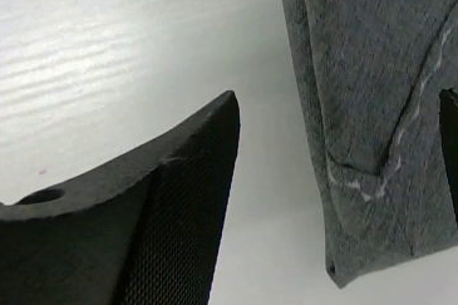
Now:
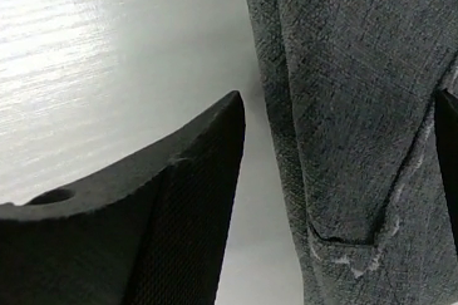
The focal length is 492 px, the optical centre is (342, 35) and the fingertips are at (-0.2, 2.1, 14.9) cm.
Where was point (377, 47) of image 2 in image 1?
[377, 13]
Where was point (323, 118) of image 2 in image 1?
[336, 62]
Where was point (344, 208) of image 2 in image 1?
[354, 141]
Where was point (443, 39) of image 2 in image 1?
[431, 11]
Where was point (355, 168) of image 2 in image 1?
[363, 110]
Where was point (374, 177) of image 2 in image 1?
[378, 120]
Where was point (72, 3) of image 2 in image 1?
out of view
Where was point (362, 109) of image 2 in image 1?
[366, 61]
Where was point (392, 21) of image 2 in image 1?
out of view
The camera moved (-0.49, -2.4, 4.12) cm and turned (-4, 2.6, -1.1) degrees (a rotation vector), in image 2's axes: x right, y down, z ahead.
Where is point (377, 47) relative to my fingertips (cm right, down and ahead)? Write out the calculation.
Same point in image 1: (377, 13)
Lens distortion: small
Without the rotation = (377, 13) rotated by (4, -2.6, 1.1) degrees = (355, -21)
Parallax in y = -21 - 47 = -68 px
Pixels from centre = -21 - 35 = -56 px
Depth = (focal length · move down - pixels from centre · move ahead) / parallax = (492 · (-2.4) - (-56) · 4.12) / (-68) = (-1180.8 - (-230.72)) / (-68) = -950.08 / (-68) = 14.0 cm
Right of the camera = (x - centre x) · depth / focal length = (377 - 342) · 14.0 / 492 = 1.0 cm
Down from the camera = (y - centre y) · depth / focal length = (47 - 35) · 14.0 / 492 = 0.3 cm
From the fingertips = (right, down, depth) - fingertips = (1.0, 0.3, 14.0) - (-0.2, 2.1, 14.9) = (1.2, -1.8, -0.9) cm
Would the fingertips close on that exact spot? no
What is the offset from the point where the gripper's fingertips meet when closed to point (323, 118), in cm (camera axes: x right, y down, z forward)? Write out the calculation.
Same point in image 1: (336, 62)
Lens distortion: small
Without the rotation = (336, 62) rotated by (4, -2.6, 1.1) degrees = (313, 27)
Parallax in y = 27 - 118 = -91 px
Pixels from centre = 27 - 35 = -8 px
Depth = (focal length · move down - pixels from centre · move ahead) / parallax = (492 · (-2.4) - (-8) · 4.12) / (-91) = (-1180.8 - (-32.96)) / (-91) = -1147.84 / (-91) = 12.6 cm
Right of the camera = (x - centre x) · depth / focal length = (323 - 342) · 12.6 / 492 = -0.5 cm
Down from the camera = (y - centre y) · depth / focal length = (118 - 35) · 12.6 / 492 = 2.1 cm
From the fingertips = (right, down, depth) - fingertips = (-0.5, 2.1, 12.6) - (-0.2, 2.1, 14.9) = (-0.3, 0.0, -2.3) cm
Would the fingertips close on that exact spot? maybe
